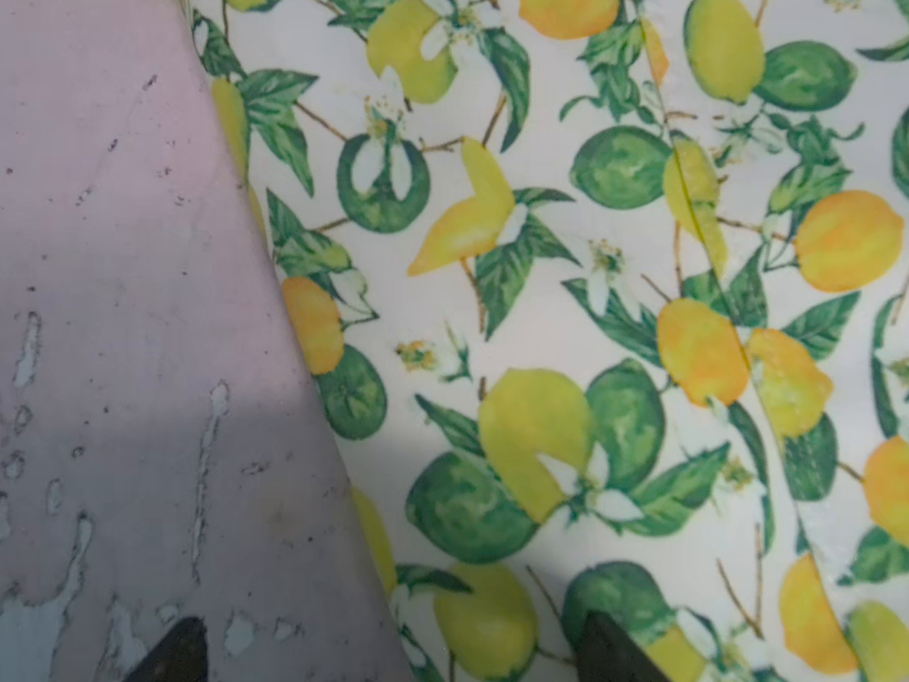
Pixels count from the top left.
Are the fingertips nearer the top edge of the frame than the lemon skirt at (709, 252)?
no

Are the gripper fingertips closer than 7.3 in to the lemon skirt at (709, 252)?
yes

